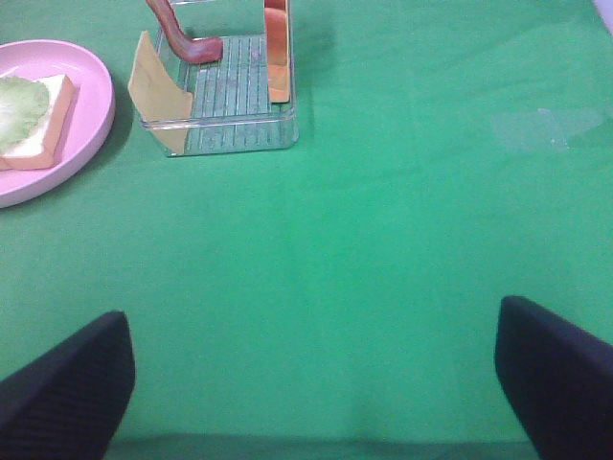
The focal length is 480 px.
Query: distance from camera to the point at <587, 160>? In inches, please. Roughly is fine. Answer in JSON.
Result: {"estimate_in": 16}
Query: distance from camera to the point at <247, 165>? In inches, please. Roughly is fine. Answer in JSON.
Result: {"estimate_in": 17}
Query: distance from camera to the point at <504, 68>? In inches, please. Roughly is fine. Answer in JSON.
Result: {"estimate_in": 19}
Query: distance from camera to the point at <252, 279>? In inches, please. Roughly is fine. Answer in JSON.
Result: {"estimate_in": 14}
Query: distance from camera to the point at <112, 277>? In inches, please. Roughly is fine. Answer in JSON.
Result: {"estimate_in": 15}
